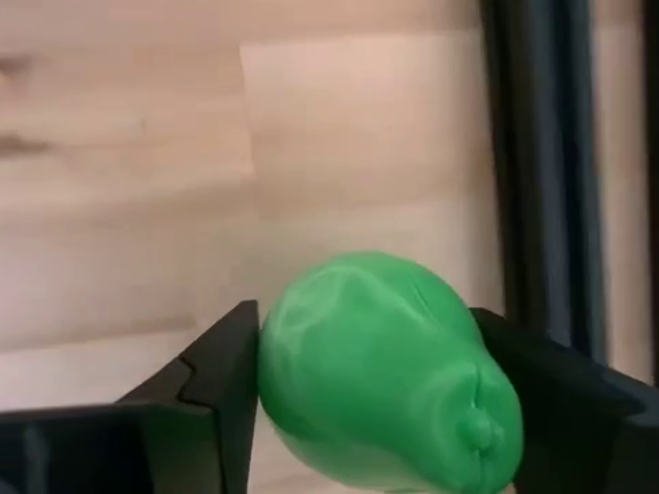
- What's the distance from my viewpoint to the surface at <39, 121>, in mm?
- about 113 mm
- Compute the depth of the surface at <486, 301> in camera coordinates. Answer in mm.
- about 144 mm
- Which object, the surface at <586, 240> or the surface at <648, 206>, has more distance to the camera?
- the surface at <648, 206>
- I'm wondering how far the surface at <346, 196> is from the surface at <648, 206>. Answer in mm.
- about 102 mm
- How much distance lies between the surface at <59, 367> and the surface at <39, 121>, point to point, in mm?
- about 65 mm
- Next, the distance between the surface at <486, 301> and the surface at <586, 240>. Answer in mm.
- about 34 mm
